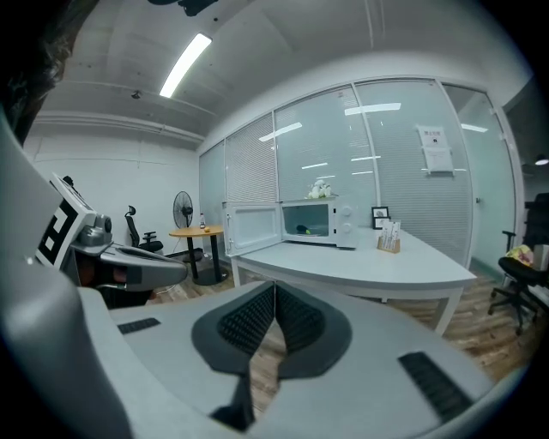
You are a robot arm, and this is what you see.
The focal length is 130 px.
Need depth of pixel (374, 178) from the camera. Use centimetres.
100.7 centimeters
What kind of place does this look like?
It looks like an indoor office or workspace with glass partitions.
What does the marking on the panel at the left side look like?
It is a blocky black and white pattern, like a square visual marker.
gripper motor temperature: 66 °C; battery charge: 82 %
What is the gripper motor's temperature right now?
66 °C
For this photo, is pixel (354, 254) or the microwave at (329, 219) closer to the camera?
Pixel (354, 254)
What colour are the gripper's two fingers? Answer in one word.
Black
